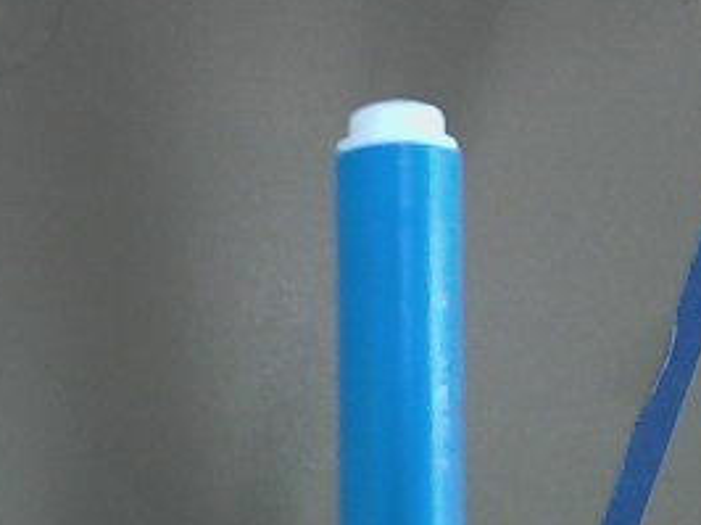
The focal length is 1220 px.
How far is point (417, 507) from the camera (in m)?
0.142
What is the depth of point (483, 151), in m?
0.302
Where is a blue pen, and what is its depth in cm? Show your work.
Location: (399, 162)
Opposite edges: (341, 517), (462, 516)
Apparent size = √((462 − 341)² + (517 − 516)²) = 121 px
Actual size ≈ 1.4 cm
Distance = focal length × actual size / apparent size = 1220 × 1.4 / 121 = 14.1 cm
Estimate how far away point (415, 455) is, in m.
0.142
